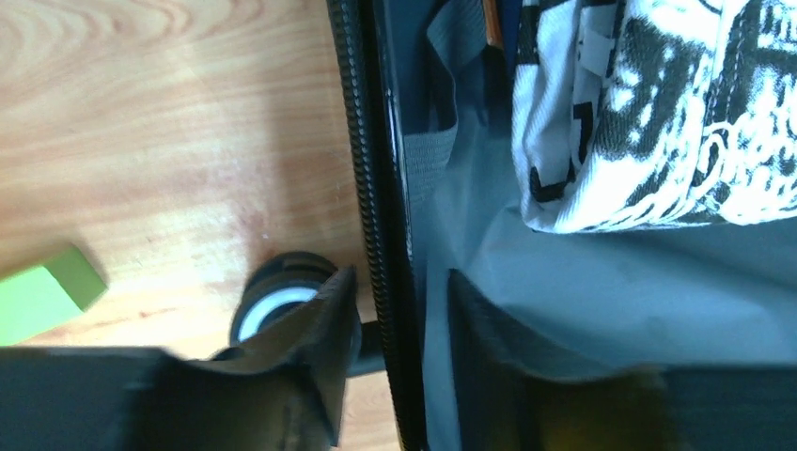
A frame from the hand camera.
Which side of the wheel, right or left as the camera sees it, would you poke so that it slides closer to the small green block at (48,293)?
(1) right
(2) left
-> 1
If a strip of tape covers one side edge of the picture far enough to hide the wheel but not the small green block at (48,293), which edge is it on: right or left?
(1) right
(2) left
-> 1
